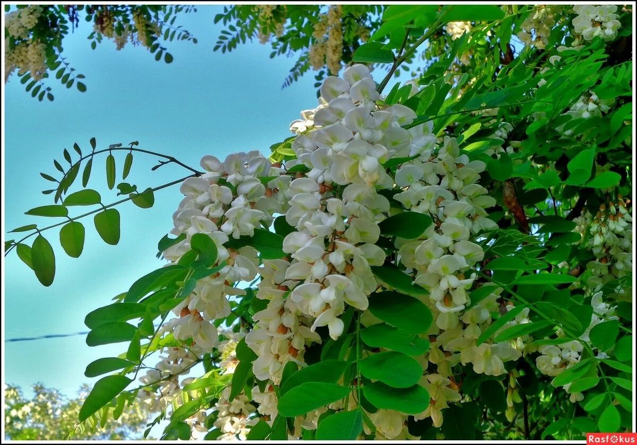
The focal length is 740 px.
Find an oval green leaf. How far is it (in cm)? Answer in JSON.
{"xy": [316, 374], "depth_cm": 44.0}
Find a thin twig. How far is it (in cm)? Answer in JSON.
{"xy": [92, 212], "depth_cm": 53.2}
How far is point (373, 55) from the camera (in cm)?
56.8
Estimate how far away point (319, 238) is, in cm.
44.1
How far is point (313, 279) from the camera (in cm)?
43.8
